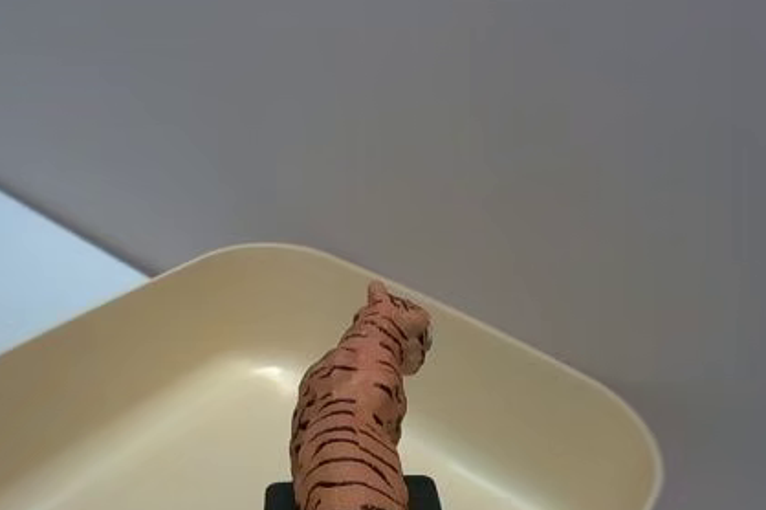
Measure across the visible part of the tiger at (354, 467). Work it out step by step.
Real span: about 2.4 cm
Endpoints: (291, 465), (401, 469)
Span in pixels = sqrt((401 - 291)^2 + (469 - 465)^2) = 110 px
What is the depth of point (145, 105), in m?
0.422
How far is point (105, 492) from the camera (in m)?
0.345
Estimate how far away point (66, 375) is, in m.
0.330
